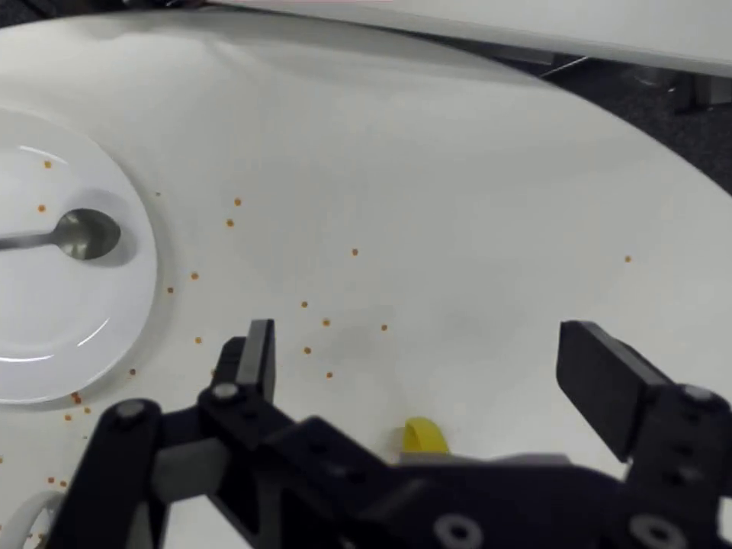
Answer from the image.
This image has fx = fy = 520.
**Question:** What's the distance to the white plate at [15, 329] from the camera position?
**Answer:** About 32.3cm.

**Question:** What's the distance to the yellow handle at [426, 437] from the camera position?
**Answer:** About 36.2cm.

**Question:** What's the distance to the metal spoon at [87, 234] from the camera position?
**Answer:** About 30.3cm.

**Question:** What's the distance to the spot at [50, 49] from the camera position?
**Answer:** About 30.3cm.

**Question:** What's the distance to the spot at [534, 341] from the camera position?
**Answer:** About 38.5cm.

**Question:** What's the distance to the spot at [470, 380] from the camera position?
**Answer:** About 38.2cm.

